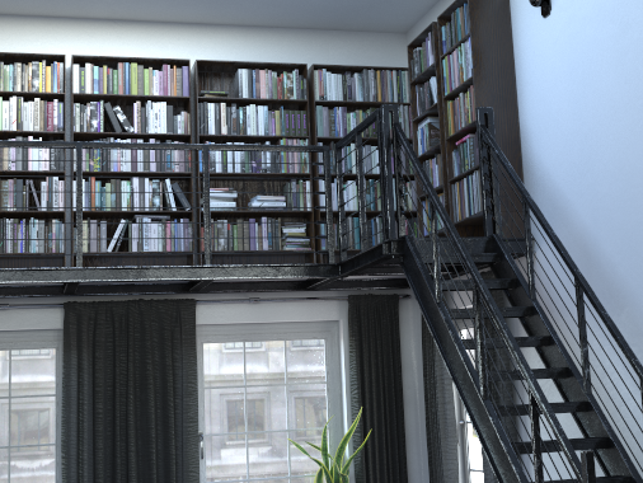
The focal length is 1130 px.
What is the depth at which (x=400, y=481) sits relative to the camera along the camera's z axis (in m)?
8.51

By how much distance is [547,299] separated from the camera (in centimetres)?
674

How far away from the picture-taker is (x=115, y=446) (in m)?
8.01

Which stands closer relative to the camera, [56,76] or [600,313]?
[600,313]

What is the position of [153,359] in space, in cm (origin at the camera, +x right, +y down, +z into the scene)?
(-120, 84, 818)

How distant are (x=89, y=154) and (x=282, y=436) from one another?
2.54 meters

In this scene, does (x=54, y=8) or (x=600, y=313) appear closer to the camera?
(x=600, y=313)

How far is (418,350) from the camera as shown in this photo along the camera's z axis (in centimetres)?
880

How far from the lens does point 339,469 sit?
8.40 metres

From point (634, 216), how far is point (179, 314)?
3.72m

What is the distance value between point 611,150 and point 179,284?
3616 millimetres

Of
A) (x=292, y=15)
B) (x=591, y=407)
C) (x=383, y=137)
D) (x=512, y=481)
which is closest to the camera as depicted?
(x=512, y=481)

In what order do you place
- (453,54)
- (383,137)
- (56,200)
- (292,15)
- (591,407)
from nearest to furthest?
(591,407), (383,137), (453,54), (56,200), (292,15)

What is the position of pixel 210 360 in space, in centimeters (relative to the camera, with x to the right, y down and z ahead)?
(-83, 89, 852)

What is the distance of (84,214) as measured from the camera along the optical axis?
8.10 meters

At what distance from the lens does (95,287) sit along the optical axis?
819 centimetres

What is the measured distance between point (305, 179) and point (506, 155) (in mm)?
2071

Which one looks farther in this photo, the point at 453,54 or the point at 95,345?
the point at 95,345

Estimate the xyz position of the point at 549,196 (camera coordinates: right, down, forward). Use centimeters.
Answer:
(136, -27, 668)

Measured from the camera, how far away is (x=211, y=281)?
7.74 meters

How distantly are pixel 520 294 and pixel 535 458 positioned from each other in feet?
5.30

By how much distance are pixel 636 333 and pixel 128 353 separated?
150 inches

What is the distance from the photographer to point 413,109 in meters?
8.19
